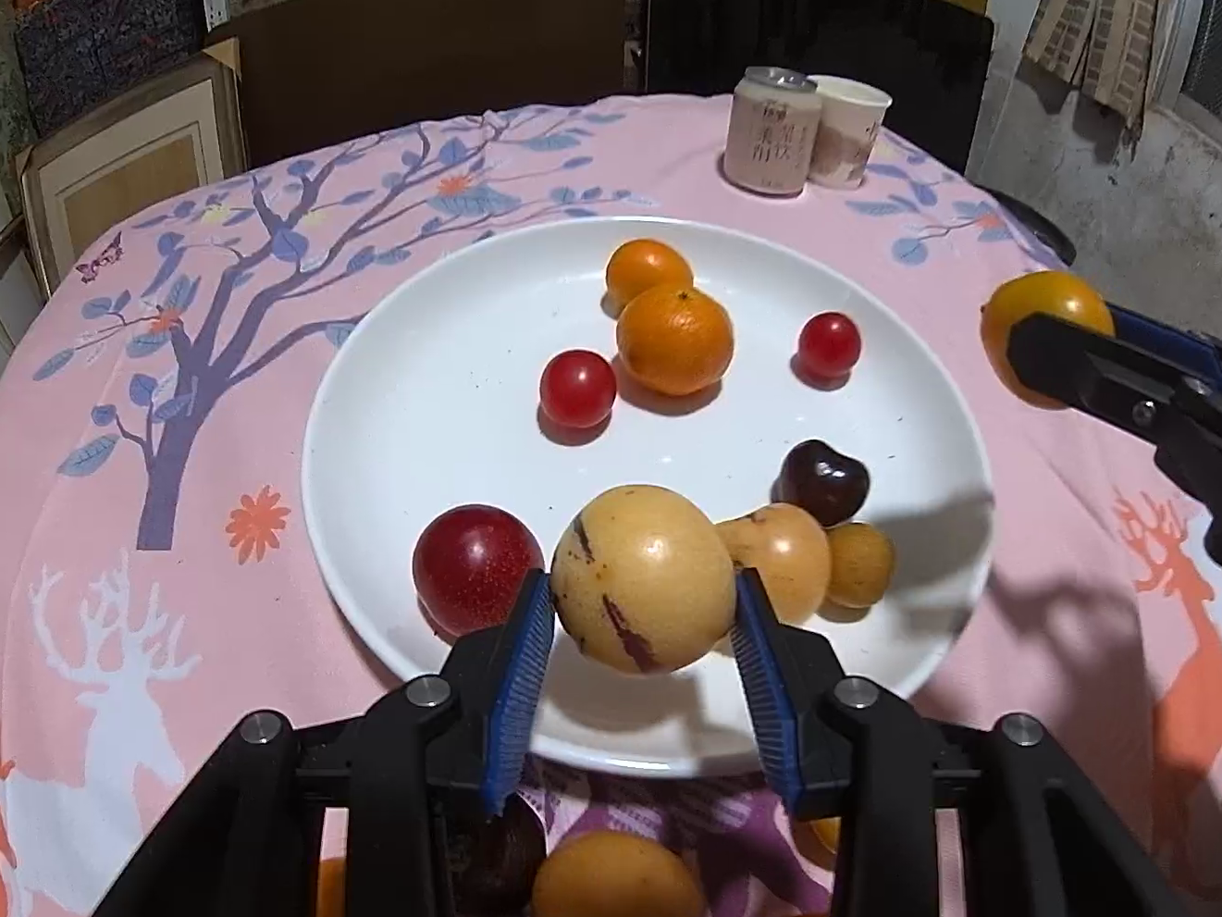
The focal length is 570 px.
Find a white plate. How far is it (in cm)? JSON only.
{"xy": [424, 422], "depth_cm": 21.4}
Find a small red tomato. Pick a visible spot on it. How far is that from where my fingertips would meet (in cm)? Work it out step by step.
Where the fingertips would meet: pixel (638, 593), depth: about 13.1 cm
Small red tomato: pixel (578, 384), depth: about 20.8 cm
Ahead = object depth - fingertip depth = 20.8 - 13.1 = 7.7 cm
Right of the fingertips: about -2.2 cm
Down from the fingertips: about -5.7 cm
Distance = sqrt(ahead^2 + right^2 + down^2) = sqrt(7.7^2 + (-2.2)^2 + (-5.7)^2) = 9.8 cm
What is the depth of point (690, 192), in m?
0.378
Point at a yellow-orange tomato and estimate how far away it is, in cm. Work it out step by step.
Pixel: (645, 263)
Opposite edges: (606, 282), (681, 255)
Span in pixels = sqrt((681 - 606)^2 + (282 - 255)^2) = 80 px
Actual span: about 3.7 cm
Depth = focal length * actual span / span in pixels = 570 * 3.7 / 80 = 26.4 cm
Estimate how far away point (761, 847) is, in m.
0.135
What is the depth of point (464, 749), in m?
0.068
